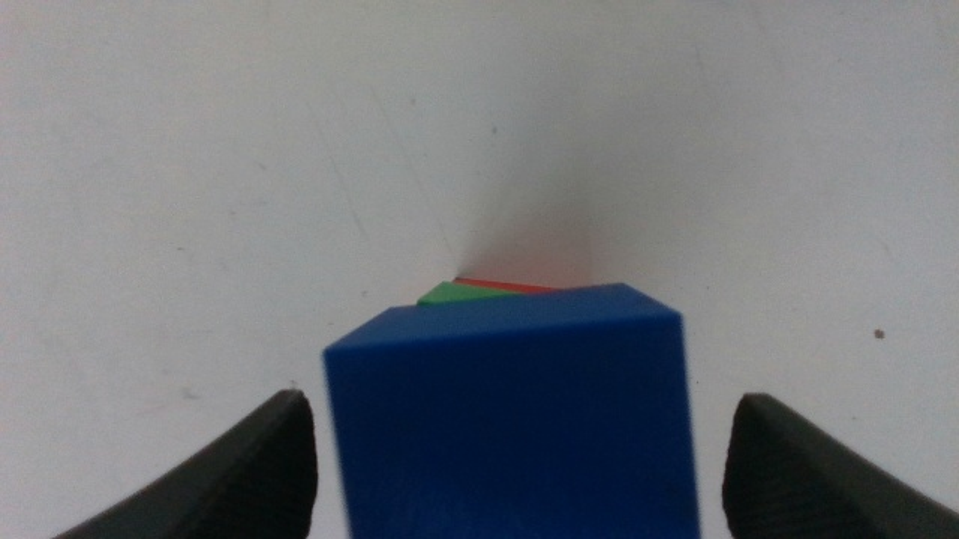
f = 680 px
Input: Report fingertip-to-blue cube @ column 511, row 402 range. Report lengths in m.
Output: 0.011 m
